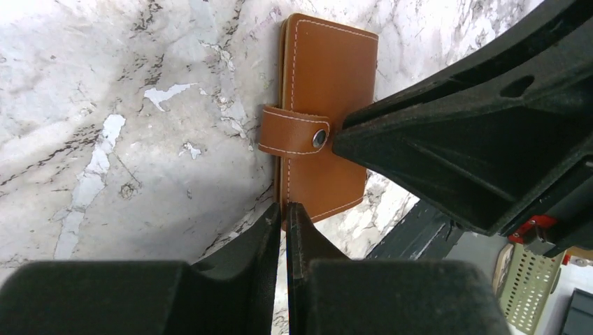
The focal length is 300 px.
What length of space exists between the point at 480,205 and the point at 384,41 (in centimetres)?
13.2

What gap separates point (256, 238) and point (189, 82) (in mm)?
71

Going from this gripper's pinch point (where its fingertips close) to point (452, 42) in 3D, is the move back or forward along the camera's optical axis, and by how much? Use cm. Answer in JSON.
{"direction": "forward", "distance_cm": 12.9}

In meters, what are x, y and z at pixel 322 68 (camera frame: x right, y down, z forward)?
(0.011, -0.051, 0.149)

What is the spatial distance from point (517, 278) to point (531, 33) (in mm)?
814

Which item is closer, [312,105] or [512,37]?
[512,37]

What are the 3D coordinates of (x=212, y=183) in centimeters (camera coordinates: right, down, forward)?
(-4.0, 0.6, 14.1)

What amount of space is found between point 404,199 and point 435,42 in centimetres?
13.9

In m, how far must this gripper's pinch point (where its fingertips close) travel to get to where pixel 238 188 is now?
0.03

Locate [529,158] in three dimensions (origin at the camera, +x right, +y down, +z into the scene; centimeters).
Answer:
(8.4, -0.5, 10.9)

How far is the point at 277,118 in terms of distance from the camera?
13.8 centimetres

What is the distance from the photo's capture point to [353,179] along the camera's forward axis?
18.8cm

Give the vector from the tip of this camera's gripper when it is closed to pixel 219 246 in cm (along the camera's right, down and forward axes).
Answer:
(-3.3, 1.9, 0.3)

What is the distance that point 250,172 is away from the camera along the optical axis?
155 millimetres

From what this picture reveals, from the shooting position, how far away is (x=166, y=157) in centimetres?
12.4

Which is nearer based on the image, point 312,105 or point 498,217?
point 498,217

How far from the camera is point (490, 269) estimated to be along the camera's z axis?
0.62 m

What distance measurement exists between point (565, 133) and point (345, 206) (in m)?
0.12

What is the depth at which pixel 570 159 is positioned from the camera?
3.63 inches

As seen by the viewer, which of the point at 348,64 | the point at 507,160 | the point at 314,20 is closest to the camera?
the point at 507,160

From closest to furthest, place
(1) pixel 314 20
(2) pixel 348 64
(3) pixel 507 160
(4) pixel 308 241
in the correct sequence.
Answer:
(4) pixel 308 241, (3) pixel 507 160, (1) pixel 314 20, (2) pixel 348 64

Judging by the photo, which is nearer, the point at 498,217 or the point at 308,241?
the point at 308,241

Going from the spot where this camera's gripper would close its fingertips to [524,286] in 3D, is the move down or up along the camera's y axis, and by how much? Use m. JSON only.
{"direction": "down", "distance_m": 0.257}

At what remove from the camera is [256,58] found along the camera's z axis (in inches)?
5.61

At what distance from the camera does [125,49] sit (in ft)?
0.35

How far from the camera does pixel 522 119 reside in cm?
10.2

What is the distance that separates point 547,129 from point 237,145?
0.400ft
